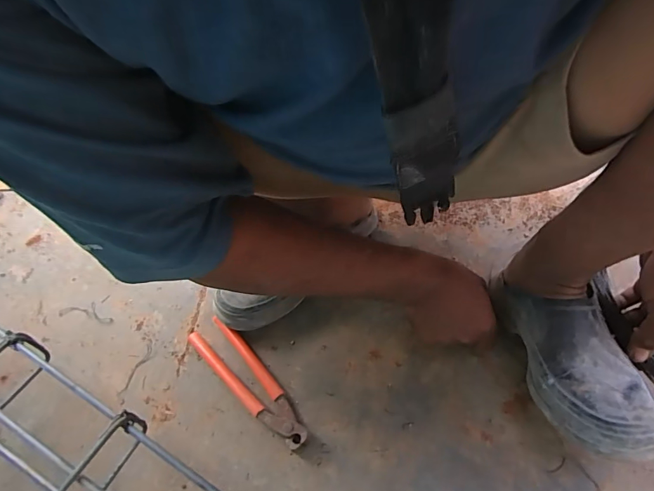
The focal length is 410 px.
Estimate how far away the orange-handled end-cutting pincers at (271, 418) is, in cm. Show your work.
Endpoints: (194, 331), (297, 449)
Real span ≈ 20.1 cm
Span in pixels = √((297 - 194)² + (449 - 331)²) = 157 px
Depth = focal length · real span / span in pixels = 410 · 20.1 / 157 = 52.5 cm
